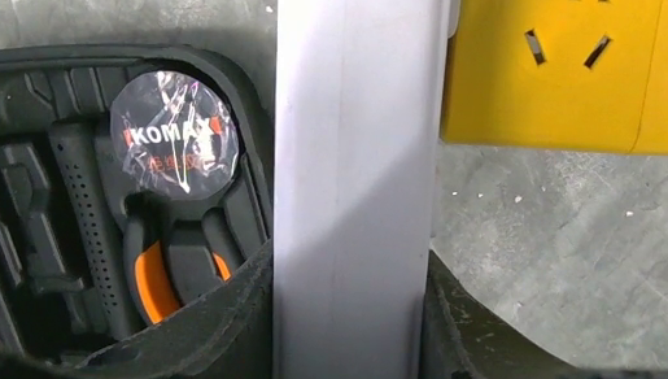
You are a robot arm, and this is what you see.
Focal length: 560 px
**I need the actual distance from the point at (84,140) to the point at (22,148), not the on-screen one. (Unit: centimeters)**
3.1 centimetres

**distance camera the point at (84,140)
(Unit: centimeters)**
24.2 centimetres

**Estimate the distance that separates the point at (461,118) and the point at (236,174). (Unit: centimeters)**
12.8 centimetres

